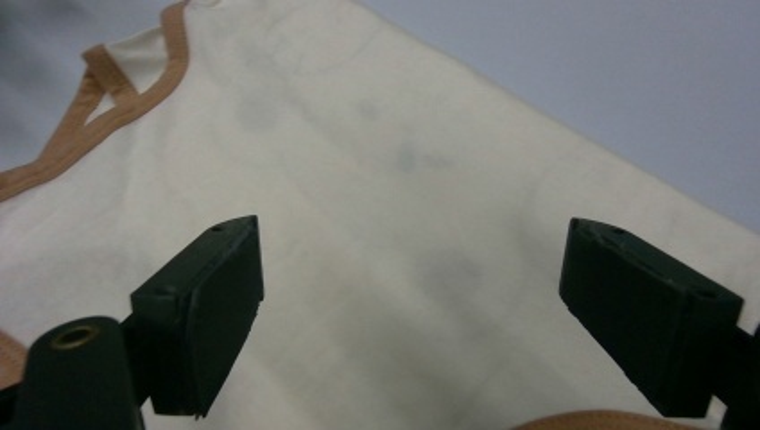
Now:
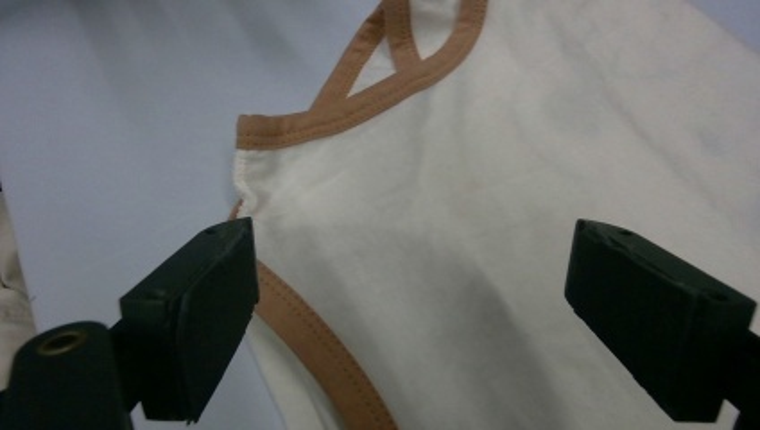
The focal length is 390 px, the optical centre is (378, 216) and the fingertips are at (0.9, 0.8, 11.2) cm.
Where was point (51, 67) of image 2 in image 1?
out of view
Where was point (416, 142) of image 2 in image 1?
[122, 169]
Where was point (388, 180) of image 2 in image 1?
[94, 207]
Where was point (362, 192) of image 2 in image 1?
[71, 223]
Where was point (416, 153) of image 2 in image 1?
[121, 178]
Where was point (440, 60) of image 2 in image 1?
[148, 95]
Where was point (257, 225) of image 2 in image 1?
out of view
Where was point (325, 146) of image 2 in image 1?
[40, 192]
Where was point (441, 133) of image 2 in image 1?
[145, 156]
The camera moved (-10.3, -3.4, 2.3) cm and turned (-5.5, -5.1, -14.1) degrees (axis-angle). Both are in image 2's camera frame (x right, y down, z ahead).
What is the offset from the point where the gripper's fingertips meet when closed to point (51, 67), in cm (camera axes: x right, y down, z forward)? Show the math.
In image 1: out of view, so can't triangulate
Estimated depth ≈ 18.0 cm
Right of the camera = (x − centre x) × depth / focal length = (51 − 378) × 18.0 / 390 = -15.1 cm
Down from the camera = (y − centre y) × depth / focal length = (67 − 216) × 18.0 / 390 = -6.9 cm
Offset = (right, down, depth) − fingertips = (-15.1, -6.9, 18.0) − (0.9, 0.8, 11.2) = (-16.0, -7.7, 6.8) cm
If I closed now, would that point be between the fingertips? no
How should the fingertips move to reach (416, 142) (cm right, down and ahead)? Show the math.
In image 1: (122, 169)
Lens distortion: small
Without the rotation = (122, 169) rotated by (5.5, 5.1, 14.1) degrees = (186, 79)
Disparity in x = 186 − 416 = -230 px
Pixels from centre = 186 − 378 = -192 px
Depth = (focal length × move right − pixels from centre × move ahead) / disparity = (390 × (-10.3) − (-192) × 2.3) / (-230) = (-4017 − (-441.6)) / (-230) = -3575.4 / (-230) = 15.5 cm
Right of the camera = (x − centre x) × depth / focal length = (416 − 378) × 15.5 / 390 = 1.5 cm
Down from the camera = (y − centre y) × depth / focal length = (142 − 216) × 15.5 / 390 = -2.9 cm
Offset = (right, down, depth) − fingertips = (1.5, -2.9, 15.5) − (0.9, 0.8, 11.2) = (0.6, -3.7, 4.3) cm
If I closed now, would that point be between the fingertips? no
